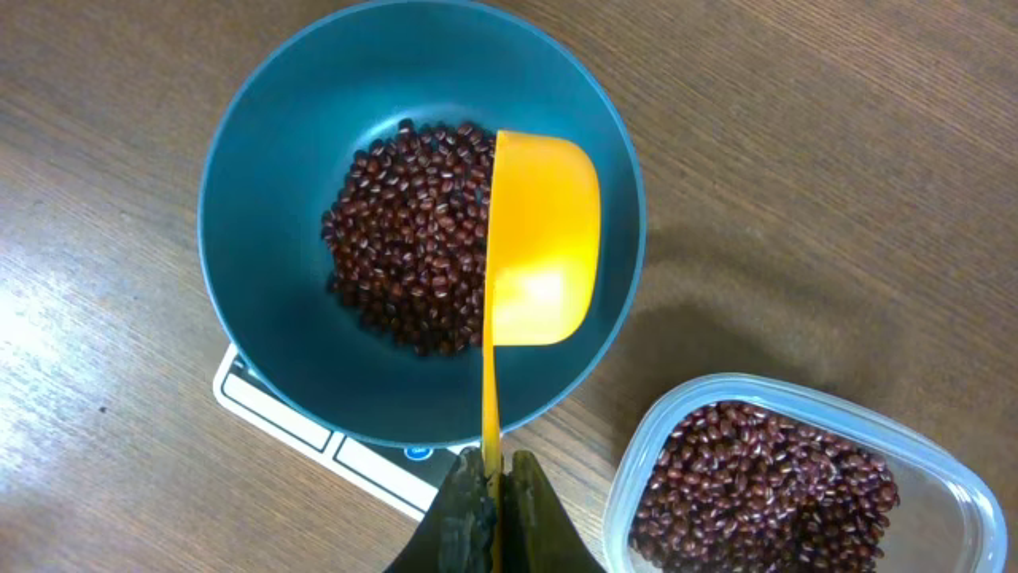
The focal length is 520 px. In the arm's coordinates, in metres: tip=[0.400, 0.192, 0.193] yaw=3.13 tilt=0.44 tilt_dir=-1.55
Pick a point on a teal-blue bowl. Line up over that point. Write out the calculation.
Teal-blue bowl: at (271, 207)
Where the gripper would land: (510, 367)
Error right in the image ~ -0.106 m
Error up in the image ~ 0.069 m
Image right, in the arm's axes = (cos(yaw), sin(yaw)) = (cos(3.13), sin(3.13)) = (-1.000, 0.012)
Image up, in the arm's axes = (-sin(yaw), cos(yaw)) = (-0.012, -1.000)
Move = error right * image right + error up * image up = -0.106 * (-1.000, 0.012) + 0.069 * (-0.012, -1.000) = (0.105, -0.070) m
Target = tip + move = (0.400, 0.192) + (0.105, -0.070) = (0.505, 0.122) m
Length of the move = sqrt(0.105**2 + (-0.070)**2) = 0.126 m
Lined up to begin with (within 0.02 m)? 0.126 >= 0.02, so no
